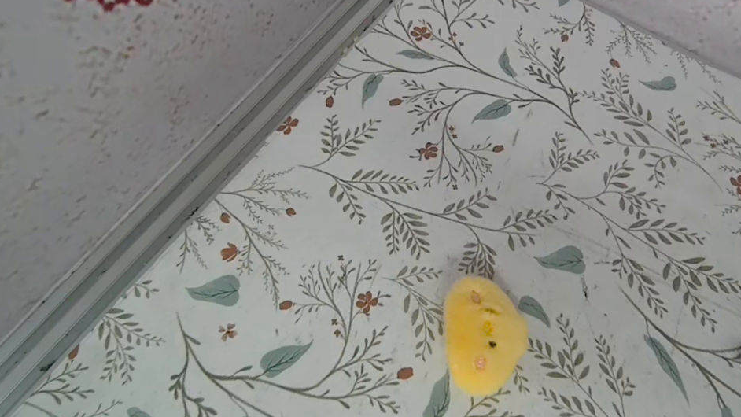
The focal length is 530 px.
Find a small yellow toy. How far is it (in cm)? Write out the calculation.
Pixel: (481, 319)
Opposite edges: (444, 336), (527, 336)
Apparent size = 527 - 444 = 83 px
Physical size: about 4.7 cm
Depth = focal length * physical size / apparent size = 530 * 4.7 / 83 = 30.0 cm
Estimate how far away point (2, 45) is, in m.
0.277
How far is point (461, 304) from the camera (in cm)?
30.9
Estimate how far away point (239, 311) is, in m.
0.328
